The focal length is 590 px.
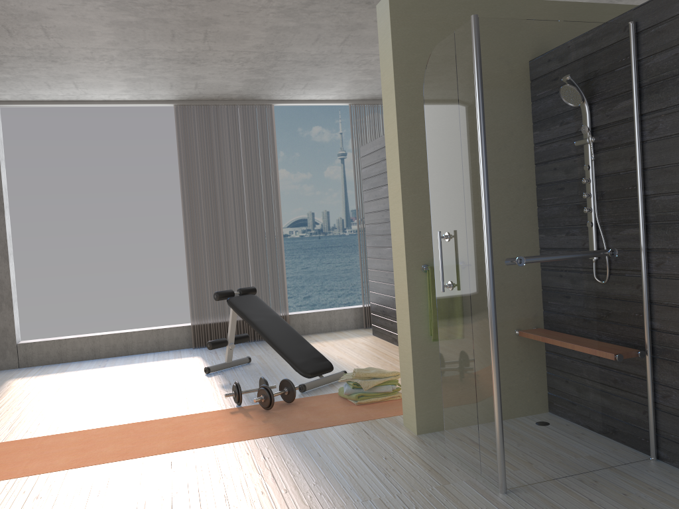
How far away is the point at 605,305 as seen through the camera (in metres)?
2.71

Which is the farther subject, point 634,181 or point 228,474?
point 228,474

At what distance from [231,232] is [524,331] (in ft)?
15.2

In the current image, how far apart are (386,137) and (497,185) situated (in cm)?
109

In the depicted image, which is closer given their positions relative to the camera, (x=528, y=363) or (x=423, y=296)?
(x=528, y=363)

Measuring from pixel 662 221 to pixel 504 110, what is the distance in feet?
2.97

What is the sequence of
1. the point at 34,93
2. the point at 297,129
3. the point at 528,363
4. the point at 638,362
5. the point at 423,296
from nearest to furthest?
1. the point at 528,363
2. the point at 638,362
3. the point at 423,296
4. the point at 34,93
5. the point at 297,129

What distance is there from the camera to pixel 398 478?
2811 millimetres

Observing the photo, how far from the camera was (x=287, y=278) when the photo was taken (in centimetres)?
3773

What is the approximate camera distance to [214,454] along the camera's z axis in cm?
328

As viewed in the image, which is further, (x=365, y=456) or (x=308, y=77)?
(x=308, y=77)

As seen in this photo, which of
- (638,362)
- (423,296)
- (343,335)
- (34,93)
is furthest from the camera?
(343,335)

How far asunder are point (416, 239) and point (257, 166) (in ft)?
12.5

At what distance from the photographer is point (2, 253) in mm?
6117

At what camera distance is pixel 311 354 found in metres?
4.79

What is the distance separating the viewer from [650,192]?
108 inches

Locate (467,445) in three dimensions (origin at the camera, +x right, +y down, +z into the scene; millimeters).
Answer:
(620, 925, 2843)

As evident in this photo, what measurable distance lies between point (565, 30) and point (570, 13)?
1.19 m

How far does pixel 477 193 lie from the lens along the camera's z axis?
257 centimetres

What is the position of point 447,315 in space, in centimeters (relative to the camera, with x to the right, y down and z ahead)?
(54, 30, 295)

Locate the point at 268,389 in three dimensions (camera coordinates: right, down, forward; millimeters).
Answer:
(-486, 920, 4008)

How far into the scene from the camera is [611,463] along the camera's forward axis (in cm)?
273

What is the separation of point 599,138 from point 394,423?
2.01 metres
